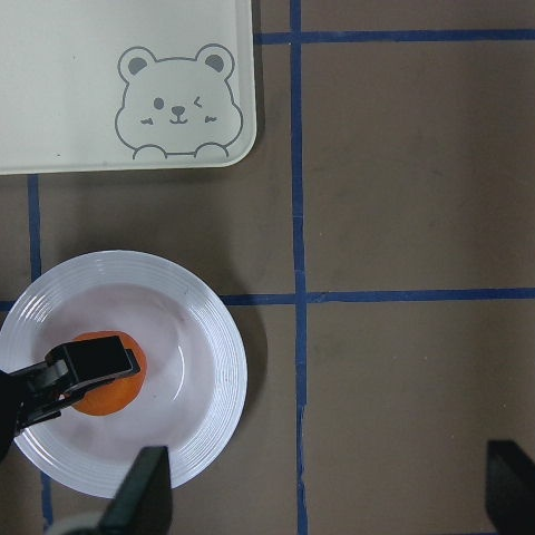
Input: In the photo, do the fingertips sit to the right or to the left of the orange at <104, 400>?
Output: Right
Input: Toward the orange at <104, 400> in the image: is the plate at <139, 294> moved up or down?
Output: Down
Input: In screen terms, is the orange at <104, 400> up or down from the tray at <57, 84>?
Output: Down
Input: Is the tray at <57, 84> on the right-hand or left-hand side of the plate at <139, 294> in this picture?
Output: Left
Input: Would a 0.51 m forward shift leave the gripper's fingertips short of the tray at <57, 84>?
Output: No
